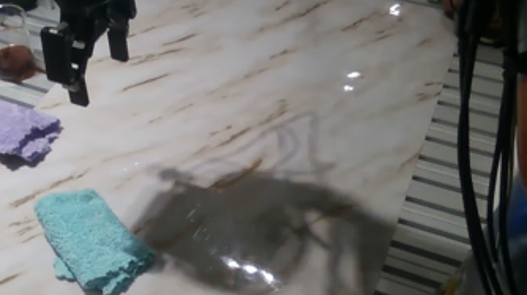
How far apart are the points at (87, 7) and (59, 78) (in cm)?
8.0
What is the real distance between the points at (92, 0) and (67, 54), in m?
0.06
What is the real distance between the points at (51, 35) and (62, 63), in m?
0.03
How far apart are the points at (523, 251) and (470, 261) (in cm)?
5.2
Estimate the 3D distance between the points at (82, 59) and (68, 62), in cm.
2.5
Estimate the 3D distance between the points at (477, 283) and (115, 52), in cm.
47.7
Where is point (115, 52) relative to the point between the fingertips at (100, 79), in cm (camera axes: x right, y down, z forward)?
1.6, -3.6, 1.9
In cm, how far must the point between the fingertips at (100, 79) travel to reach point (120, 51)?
4.5
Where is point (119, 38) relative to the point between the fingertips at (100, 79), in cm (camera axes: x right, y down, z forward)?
2.2, -4.8, 0.0
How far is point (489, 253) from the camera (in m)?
0.69
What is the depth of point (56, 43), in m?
0.73
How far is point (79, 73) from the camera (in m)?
0.77
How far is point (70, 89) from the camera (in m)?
0.79
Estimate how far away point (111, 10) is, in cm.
77.6
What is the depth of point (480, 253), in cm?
70.1
